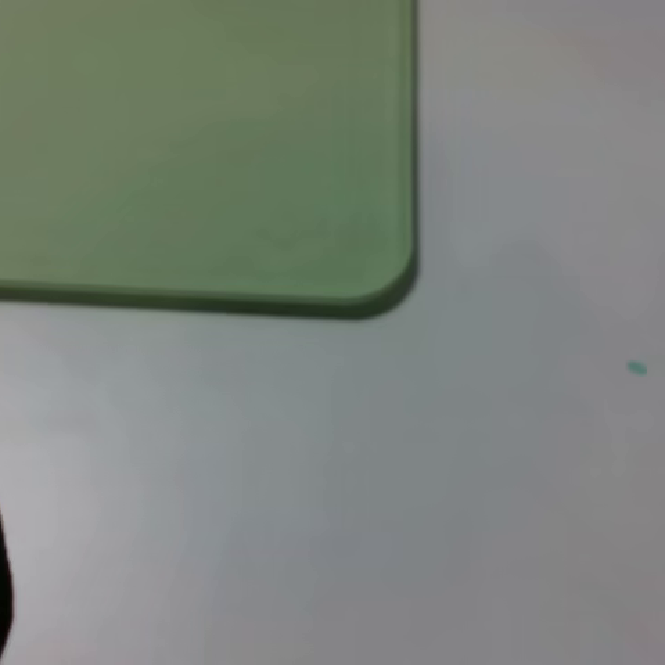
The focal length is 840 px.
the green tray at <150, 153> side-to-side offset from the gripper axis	Left by 8.1 cm.
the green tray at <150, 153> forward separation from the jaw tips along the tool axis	29.2 cm.
